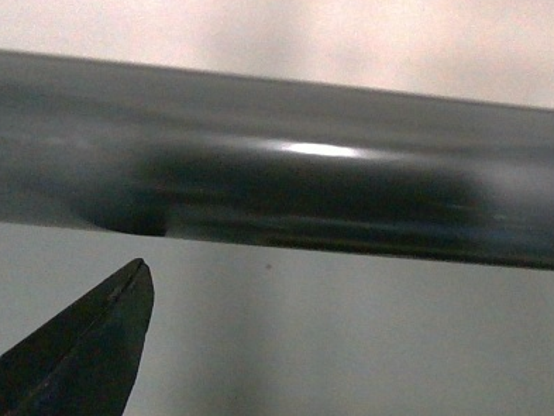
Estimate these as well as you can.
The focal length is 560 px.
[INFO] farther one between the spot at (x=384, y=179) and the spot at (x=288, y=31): the spot at (x=288, y=31)
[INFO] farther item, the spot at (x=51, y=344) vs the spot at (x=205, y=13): the spot at (x=205, y=13)
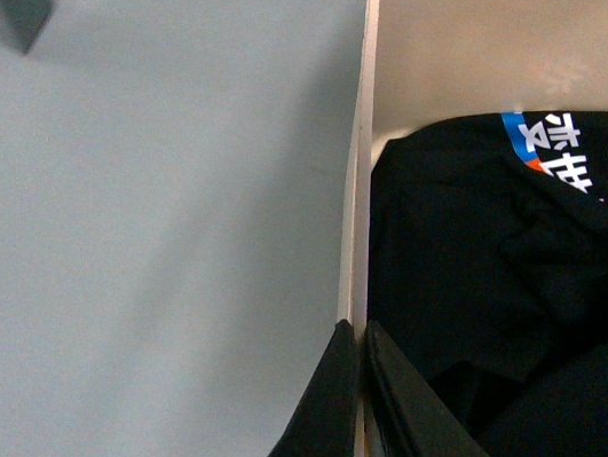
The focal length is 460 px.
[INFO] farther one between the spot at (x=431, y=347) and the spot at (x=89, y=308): the spot at (x=89, y=308)
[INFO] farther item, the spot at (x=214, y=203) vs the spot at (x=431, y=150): the spot at (x=214, y=203)
